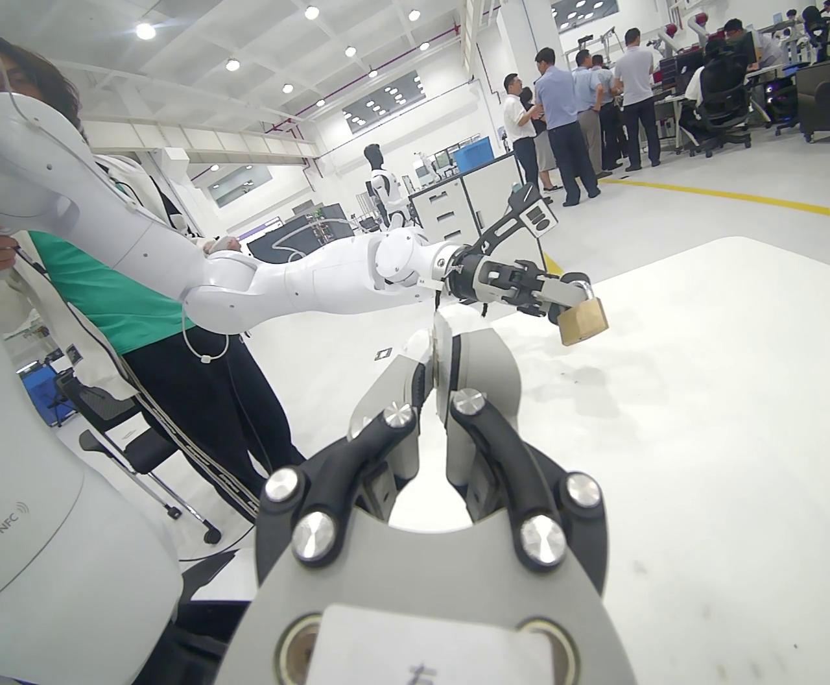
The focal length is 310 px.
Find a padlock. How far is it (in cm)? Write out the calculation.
Location: (580, 322)
Endpoints: (558, 318), (601, 303)
Span in the image = sqrt((601 - 558)^2 + (318 - 303)^2) = 46 px
Real span ≈ 4.7 cm
Distance = focal length * real span / span in the image = 310 * 4.7 / 46 = 31.7 cm
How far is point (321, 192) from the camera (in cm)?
587.8
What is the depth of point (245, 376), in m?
1.02
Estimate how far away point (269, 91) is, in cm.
496.9
